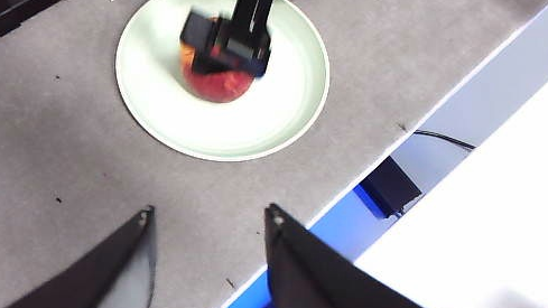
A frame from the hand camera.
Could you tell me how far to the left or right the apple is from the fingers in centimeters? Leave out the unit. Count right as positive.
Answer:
0.8
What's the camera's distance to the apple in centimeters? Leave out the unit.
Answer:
43.3
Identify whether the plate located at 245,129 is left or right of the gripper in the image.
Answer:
right
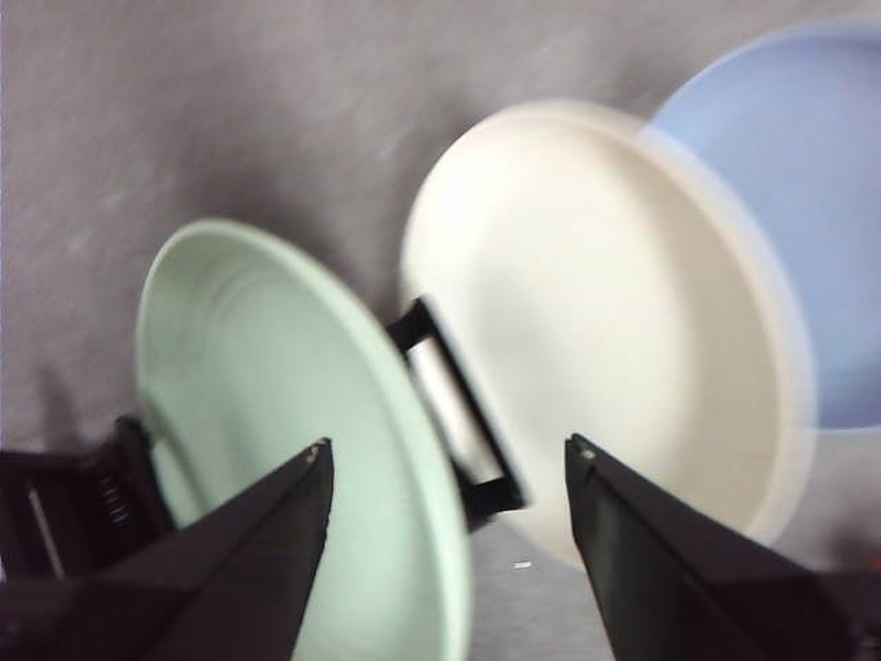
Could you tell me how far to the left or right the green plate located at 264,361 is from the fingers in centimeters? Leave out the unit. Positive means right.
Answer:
-7.6
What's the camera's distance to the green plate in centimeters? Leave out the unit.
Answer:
25.4
